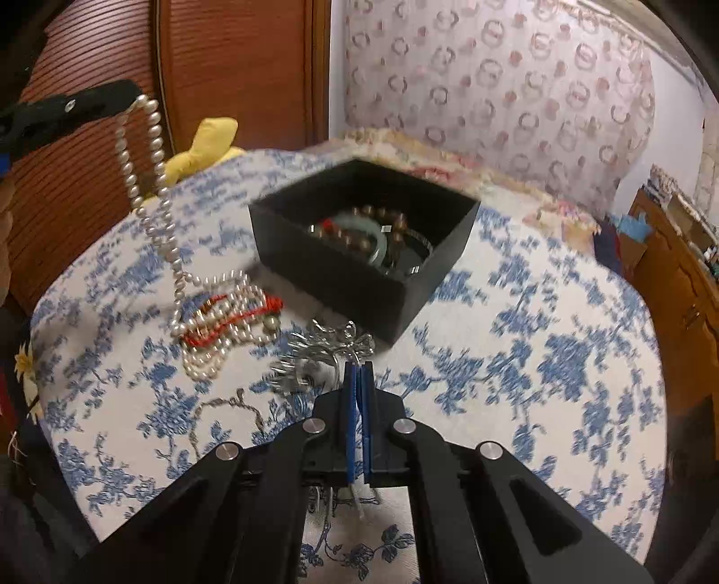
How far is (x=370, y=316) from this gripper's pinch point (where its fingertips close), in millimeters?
46

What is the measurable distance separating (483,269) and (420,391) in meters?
0.133

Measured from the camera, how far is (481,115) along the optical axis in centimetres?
144.2

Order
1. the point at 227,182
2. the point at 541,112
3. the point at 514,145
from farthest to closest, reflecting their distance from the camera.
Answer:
the point at 514,145
the point at 541,112
the point at 227,182

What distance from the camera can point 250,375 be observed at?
155mm

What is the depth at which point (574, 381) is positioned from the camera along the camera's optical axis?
15.4cm

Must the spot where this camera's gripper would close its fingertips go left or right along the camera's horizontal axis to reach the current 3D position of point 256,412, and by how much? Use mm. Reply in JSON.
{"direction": "left", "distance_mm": 58}

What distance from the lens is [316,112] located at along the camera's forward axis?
118.9cm

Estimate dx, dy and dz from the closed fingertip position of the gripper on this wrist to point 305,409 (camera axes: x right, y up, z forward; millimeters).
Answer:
(-30, -22, 15)

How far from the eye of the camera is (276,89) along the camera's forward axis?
0.856 metres

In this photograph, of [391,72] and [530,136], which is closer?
[530,136]

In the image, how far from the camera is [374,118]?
183.7 centimetres

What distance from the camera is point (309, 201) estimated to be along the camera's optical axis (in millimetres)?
225

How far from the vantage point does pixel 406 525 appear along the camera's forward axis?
10.3 centimetres

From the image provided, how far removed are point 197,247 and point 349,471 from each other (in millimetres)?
250

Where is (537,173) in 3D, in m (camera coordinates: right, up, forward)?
(1.272, 0.923, 1.501)

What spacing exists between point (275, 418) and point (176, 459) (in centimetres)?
6.8

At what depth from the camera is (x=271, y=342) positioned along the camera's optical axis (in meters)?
0.171

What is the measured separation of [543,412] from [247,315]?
0.206 meters

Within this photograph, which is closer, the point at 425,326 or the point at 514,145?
the point at 425,326

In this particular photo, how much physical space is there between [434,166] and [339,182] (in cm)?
104.1

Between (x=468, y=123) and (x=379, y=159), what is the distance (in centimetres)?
105.1

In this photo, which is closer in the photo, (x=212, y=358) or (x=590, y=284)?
(x=212, y=358)

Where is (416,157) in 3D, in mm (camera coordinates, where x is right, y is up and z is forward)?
(274, 677, 1144)

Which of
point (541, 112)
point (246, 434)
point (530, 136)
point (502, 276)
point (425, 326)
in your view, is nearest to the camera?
point (246, 434)

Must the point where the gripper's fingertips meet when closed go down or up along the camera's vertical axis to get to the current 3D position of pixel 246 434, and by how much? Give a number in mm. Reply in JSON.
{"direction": "down", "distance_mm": 35}

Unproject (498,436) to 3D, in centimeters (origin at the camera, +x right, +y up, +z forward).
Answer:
(8.2, -7.8, 13.3)
